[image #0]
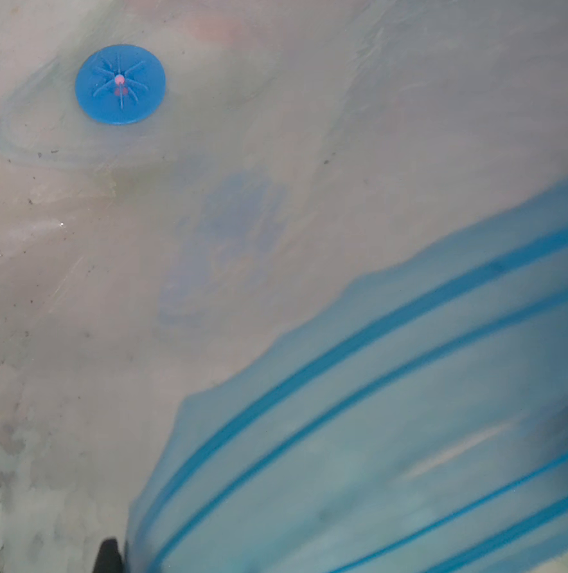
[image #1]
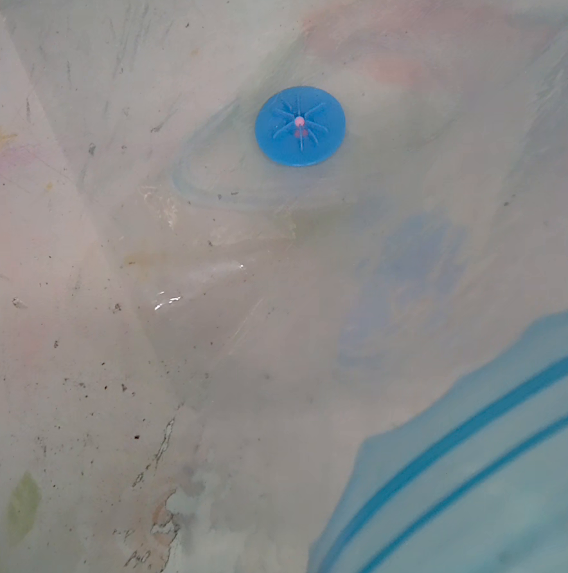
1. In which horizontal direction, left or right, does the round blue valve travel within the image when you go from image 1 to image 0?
left
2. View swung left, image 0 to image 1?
yes
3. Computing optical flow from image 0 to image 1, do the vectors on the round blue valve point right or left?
right
